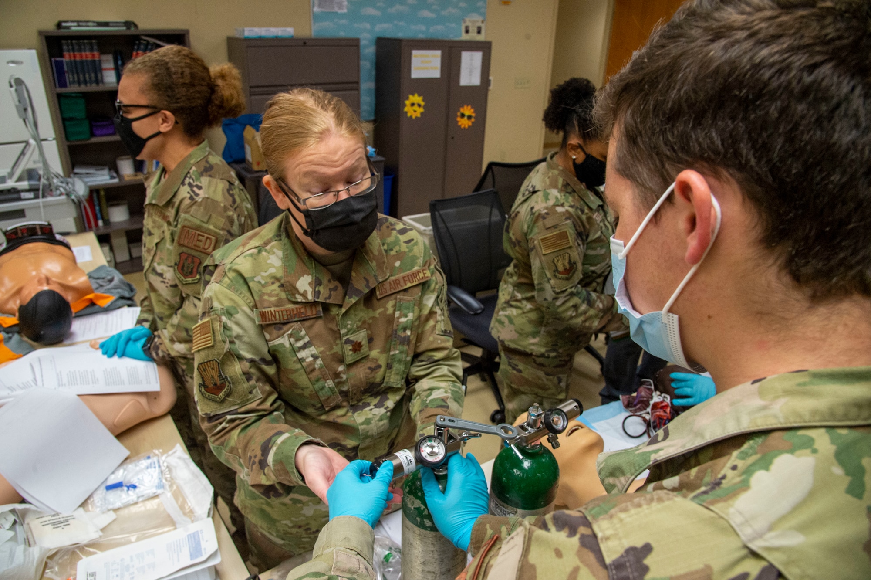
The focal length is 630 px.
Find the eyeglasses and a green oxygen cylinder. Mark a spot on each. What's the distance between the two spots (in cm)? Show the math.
Eyeglasses: at (334, 194), depth: about 103.2 cm
Green oxygen cylinder: at (526, 473), depth: about 82.3 cm
Difference across the image: about 48.5 cm
Depth difference = 103.2 - 82.3 = 20.9 cm
Distance = sqrt(difference across the image^2 + depth difference^2) = sqrt(48.5^2 + 20.9^2) = 52.8 cm
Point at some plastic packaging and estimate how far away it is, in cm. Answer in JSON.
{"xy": [143, 515], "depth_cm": 112.9}
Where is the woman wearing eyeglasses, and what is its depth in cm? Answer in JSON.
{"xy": [181, 217], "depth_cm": 139.7}
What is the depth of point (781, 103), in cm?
51.8
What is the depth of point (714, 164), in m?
0.556
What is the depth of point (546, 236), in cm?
150.3
